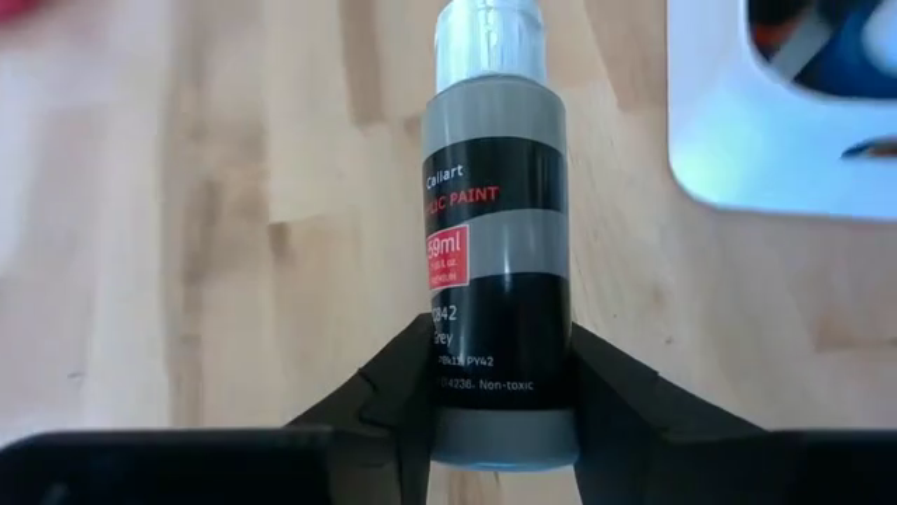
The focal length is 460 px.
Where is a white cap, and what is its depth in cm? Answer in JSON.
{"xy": [491, 30], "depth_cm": 9.8}
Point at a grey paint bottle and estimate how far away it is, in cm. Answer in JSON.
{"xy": [494, 119], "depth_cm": 9.0}
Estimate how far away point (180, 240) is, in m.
0.22
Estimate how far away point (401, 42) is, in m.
0.24
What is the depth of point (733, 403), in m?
0.17
